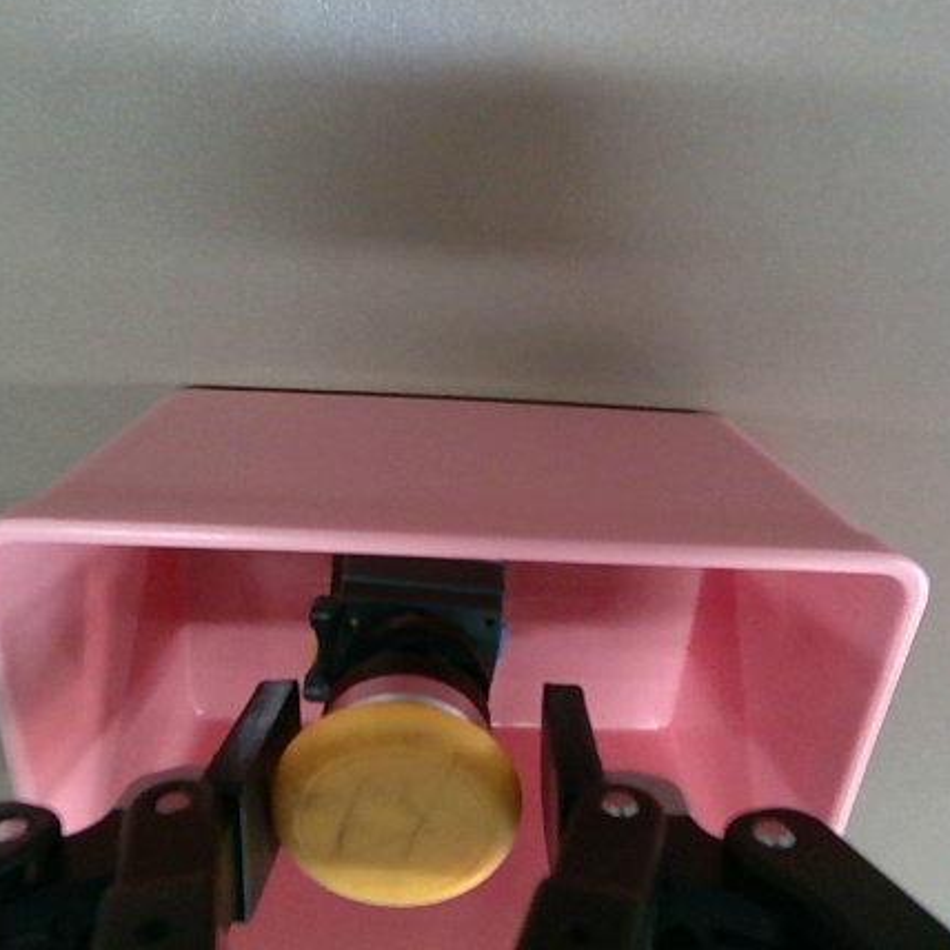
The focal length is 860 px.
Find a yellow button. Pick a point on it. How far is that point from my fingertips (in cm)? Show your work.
Where the fingertips would meet: pixel (426, 733), depth ≈ 16.4 cm
Yellow button: pixel (396, 793), depth ≈ 12.6 cm
Ahead = object depth - fingertip depth = 12.6 - 16.4 = -3.8 cm
Right of the fingertips ≈ -0.2 cm
Down from the fingertips ≈ -0.5 cm
Distance = √(ahead² + right² + down²) = √((-3.8)² + (-0.2)² + (-0.5)²) = 3.8 cm
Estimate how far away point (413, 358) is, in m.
0.19
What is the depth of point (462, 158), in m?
0.17
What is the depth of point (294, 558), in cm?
20.4
